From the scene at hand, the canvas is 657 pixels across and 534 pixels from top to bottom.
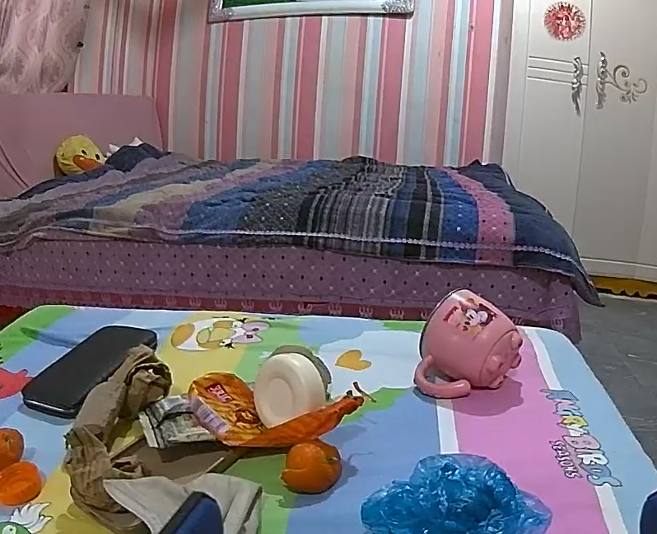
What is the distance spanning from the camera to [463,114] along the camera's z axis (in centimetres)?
295.3

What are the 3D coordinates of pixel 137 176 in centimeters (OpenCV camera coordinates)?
(-94.6, -45.8, 234.9)

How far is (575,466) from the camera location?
308mm

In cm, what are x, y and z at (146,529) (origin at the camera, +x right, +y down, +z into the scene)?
(-11.7, 15.0, 26.3)

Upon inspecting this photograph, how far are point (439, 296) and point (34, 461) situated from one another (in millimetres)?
993

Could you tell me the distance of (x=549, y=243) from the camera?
44.30 inches

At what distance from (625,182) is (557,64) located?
0.702 m

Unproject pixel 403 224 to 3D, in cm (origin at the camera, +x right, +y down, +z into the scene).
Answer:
(17.5, -10.2, 120.4)

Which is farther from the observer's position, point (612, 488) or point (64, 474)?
point (64, 474)

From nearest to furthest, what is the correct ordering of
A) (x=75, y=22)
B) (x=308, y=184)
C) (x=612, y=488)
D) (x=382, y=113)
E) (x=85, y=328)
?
1. (x=612, y=488)
2. (x=85, y=328)
3. (x=308, y=184)
4. (x=75, y=22)
5. (x=382, y=113)

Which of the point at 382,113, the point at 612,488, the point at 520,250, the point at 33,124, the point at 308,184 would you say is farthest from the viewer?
the point at 382,113

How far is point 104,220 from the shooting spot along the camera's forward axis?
1373 millimetres

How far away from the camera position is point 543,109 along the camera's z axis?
7.493 feet

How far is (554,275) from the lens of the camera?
109.4cm

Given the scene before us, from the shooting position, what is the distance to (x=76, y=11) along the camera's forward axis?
7.603 feet

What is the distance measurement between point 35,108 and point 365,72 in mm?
1924

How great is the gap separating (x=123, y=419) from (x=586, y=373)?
44.1 cm

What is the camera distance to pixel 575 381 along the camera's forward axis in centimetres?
43.9

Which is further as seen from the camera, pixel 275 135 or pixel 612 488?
pixel 275 135

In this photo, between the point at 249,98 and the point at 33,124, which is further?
the point at 249,98

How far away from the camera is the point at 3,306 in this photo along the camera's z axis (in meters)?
1.495

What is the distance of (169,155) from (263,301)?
221.6 cm

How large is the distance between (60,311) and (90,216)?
845 mm
